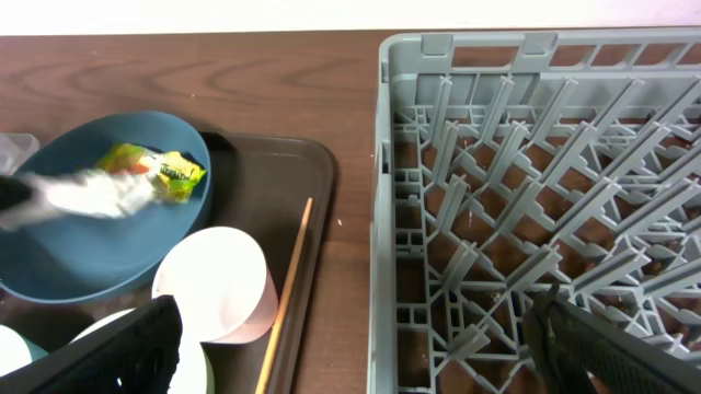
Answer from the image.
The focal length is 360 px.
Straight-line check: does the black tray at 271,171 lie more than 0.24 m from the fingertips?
Yes
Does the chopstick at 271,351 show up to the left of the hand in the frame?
Yes
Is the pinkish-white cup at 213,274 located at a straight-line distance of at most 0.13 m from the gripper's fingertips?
No
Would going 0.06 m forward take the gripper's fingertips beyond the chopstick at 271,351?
No
